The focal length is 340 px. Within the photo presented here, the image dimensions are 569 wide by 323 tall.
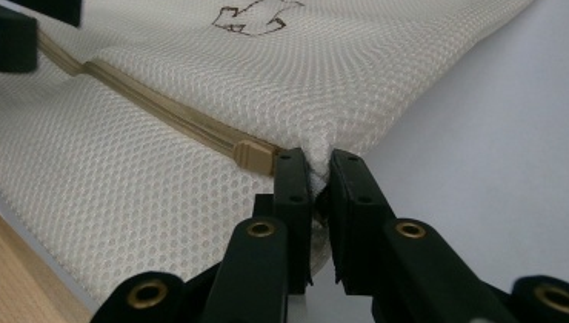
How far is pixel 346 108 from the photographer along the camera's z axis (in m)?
0.109

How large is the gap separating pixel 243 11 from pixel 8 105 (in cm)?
16.4

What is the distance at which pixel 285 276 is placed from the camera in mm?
57

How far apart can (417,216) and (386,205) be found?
9.1 cm

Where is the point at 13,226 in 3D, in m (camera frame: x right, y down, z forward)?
(-0.131, 0.032, 0.162)

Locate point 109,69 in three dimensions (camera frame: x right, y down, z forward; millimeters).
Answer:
(-90, -47, 172)

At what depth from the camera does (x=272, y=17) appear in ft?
0.818

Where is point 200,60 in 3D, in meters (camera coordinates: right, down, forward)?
(-0.039, -0.047, 0.157)

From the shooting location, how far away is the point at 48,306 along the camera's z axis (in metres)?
0.146

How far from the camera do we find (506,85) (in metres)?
0.201

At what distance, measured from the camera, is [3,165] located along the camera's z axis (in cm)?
13.9

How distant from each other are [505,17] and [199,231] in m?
0.242

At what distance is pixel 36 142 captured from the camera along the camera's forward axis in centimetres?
14.7

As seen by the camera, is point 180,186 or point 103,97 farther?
point 103,97

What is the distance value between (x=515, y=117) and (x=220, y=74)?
16.5 centimetres

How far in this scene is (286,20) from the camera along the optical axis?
24.4 cm

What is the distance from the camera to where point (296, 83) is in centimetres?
13.1

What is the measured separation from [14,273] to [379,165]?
0.600 feet

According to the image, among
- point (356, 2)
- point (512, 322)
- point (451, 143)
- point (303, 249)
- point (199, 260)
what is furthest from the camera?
point (356, 2)

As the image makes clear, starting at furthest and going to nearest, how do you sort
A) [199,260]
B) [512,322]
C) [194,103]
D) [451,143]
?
[451,143] > [194,103] > [199,260] > [512,322]

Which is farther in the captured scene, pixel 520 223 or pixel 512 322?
pixel 520 223

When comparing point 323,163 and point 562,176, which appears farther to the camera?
point 562,176

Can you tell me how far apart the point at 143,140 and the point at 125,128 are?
1.5 centimetres
